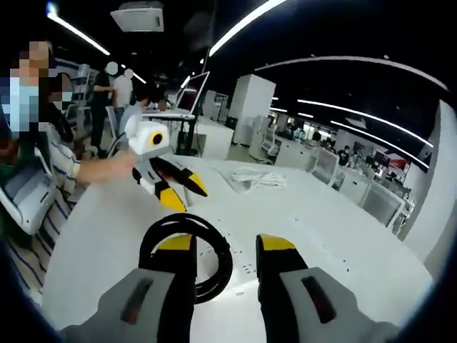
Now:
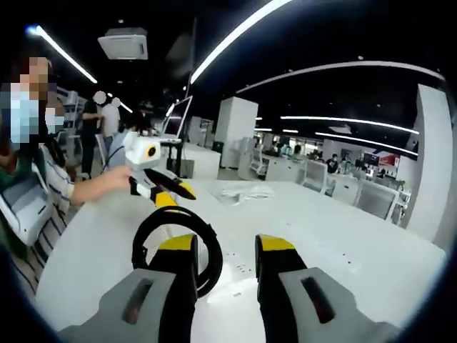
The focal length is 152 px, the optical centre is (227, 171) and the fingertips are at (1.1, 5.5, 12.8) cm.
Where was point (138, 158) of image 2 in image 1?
[141, 148]
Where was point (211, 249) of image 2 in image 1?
[221, 256]
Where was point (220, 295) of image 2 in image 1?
[223, 294]
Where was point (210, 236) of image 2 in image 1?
[219, 242]
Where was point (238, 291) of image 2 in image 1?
[241, 291]
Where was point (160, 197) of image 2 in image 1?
[165, 195]
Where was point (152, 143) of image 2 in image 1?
[158, 129]
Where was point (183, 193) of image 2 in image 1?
[193, 187]
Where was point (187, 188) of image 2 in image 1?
[197, 182]
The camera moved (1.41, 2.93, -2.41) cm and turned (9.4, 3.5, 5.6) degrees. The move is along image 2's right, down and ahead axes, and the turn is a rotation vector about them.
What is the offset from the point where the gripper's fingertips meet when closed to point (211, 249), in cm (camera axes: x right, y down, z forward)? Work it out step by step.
In image 1: (221, 256)
Lens distortion: too large to triangulate
Depth by eye ≈ 13.5 cm
Right of the camera ≈ -1.5 cm
Down from the camera ≈ 7.8 cm
From the fingertips = (right, down, depth) - fingertips = (-1.5, 7.8, 13.5) - (1.1, 5.5, 12.8) = (-2.6, 2.3, 0.7) cm
Between the fingers? no
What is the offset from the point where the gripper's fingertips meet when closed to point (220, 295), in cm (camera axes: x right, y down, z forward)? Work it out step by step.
In image 1: (223, 294)
Lens distortion: too large to triangulate
Depth by eye ≈ 16.6 cm
Right of the camera ≈ -1.0 cm
Down from the camera ≈ 18.1 cm
From the fingertips = (right, down, depth) - fingertips = (-1.0, 18.1, 16.6) - (1.1, 5.5, 12.8) = (-2.1, 12.6, 3.8) cm
Between the fingers? no
